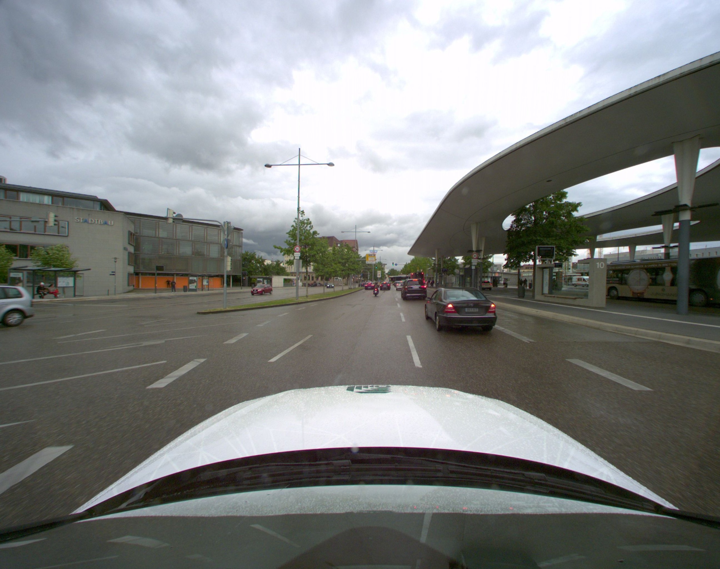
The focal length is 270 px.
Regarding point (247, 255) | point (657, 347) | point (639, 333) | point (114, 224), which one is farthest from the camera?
point (247, 255)

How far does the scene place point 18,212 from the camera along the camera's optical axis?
32.8 metres

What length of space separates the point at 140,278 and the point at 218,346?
58546 mm

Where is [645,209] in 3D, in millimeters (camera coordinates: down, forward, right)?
(-5915, 21951, 22812)

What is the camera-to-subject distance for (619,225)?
2653 cm

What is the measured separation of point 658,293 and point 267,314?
25.0 meters

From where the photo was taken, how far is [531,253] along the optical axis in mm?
23973

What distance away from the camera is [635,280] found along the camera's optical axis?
774 inches

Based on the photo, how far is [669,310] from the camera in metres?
12.6

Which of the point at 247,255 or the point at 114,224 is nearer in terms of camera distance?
the point at 114,224

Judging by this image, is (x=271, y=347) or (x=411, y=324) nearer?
(x=271, y=347)

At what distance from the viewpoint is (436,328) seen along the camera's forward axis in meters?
9.03

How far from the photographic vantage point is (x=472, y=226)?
89.3ft

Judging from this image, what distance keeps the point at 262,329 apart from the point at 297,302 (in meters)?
12.1

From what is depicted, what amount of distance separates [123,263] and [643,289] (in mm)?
57987

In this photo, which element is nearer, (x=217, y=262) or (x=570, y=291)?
(x=570, y=291)

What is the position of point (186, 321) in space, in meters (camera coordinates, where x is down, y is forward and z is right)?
(1.65, 11.74, -7.79)

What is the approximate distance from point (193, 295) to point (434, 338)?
39.9 m

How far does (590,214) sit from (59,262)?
54185 millimetres

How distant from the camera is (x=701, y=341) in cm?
598

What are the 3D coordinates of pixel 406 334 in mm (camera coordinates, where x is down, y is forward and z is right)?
(1547, 8117, 1237)

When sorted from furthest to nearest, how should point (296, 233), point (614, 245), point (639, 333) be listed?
point (614, 245), point (296, 233), point (639, 333)

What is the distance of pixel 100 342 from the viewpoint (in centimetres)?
752
